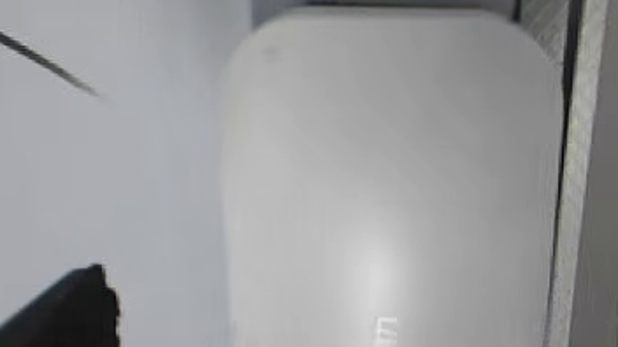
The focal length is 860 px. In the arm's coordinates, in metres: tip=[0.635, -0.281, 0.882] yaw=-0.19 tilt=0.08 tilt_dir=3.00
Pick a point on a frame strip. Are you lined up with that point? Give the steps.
Frame strip: pixel (574, 102)
Where the gripper would land: (378, 173)
Offset right in the image ≈ 0.041 m
Offset up in the image ≈ 0.006 m
Image right, in the arm's axes = (cos(yaw), sin(yaw)) = (cos(-0.19), sin(-0.19)) = (0.982, -0.189)
Image up, in the arm's axes = (-sin(yaw), cos(yaw)) = (0.189, 0.982)
Move = offset right · image right + offset up · image up = 0.041 · (0.982, -0.189) + 0.006 · (0.189, 0.982) = (0.041, -0.002) m
New position = tip + move = (0.635, -0.281) + (0.041, -0.002) = (0.676, -0.283) m
Distance to move = √(0.041² + (-0.002)²) = 0.041 m
Lined up (within 0.02 m)? 0.041 ≥ 0.02, so no
